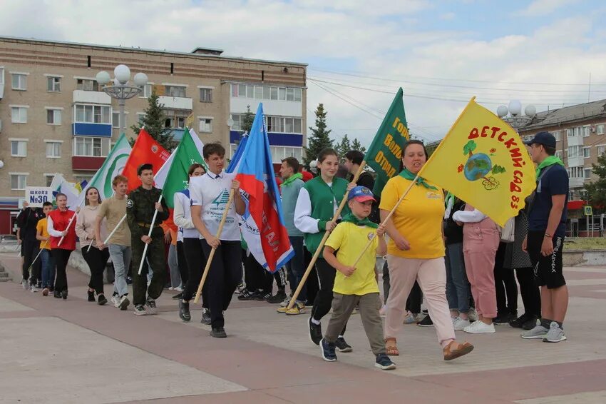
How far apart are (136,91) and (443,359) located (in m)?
16.4

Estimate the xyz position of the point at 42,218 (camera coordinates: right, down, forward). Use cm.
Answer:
(-588, 36, 1914)

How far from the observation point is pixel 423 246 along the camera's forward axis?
25.4 ft

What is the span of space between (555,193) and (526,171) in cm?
71

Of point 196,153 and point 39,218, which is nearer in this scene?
point 196,153

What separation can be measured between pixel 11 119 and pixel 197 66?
17.1 meters

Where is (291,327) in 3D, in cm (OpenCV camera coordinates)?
(-13, 151, 1016)

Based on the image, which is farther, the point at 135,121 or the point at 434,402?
the point at 135,121

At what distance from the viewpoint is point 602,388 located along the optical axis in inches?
246

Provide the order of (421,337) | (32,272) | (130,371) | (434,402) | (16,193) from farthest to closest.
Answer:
1. (16,193)
2. (32,272)
3. (421,337)
4. (130,371)
5. (434,402)

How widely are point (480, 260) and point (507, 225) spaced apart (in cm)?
63

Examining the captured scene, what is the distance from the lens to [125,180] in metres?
13.1

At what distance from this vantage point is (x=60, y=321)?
36.2ft

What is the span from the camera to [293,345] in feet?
28.4

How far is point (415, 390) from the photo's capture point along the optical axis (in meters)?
6.23

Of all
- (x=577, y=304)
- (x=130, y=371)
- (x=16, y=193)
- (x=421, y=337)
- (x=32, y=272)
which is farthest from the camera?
(x=16, y=193)

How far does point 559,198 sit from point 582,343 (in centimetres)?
150

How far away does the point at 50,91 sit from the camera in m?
71.6

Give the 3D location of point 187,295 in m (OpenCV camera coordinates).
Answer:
(-1.48, 1.20, 10.86)

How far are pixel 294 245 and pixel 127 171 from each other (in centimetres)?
351

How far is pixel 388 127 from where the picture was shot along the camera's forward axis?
955 cm

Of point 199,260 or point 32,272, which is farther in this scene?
point 32,272

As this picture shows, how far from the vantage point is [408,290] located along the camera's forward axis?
7930 millimetres
